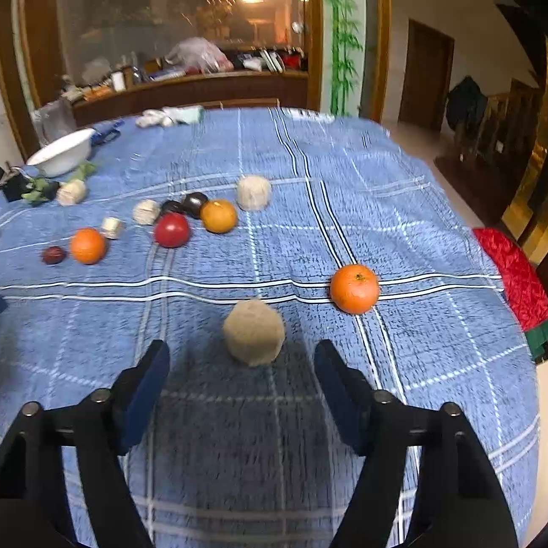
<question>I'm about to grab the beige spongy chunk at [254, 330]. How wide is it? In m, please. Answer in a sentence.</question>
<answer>That'd be about 0.035 m.</answer>
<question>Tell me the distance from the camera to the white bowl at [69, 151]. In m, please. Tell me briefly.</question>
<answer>Somewhere near 0.347 m.</answer>
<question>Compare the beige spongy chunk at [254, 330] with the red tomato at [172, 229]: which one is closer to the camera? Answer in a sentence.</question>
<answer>The beige spongy chunk is nearer the lens.</answer>
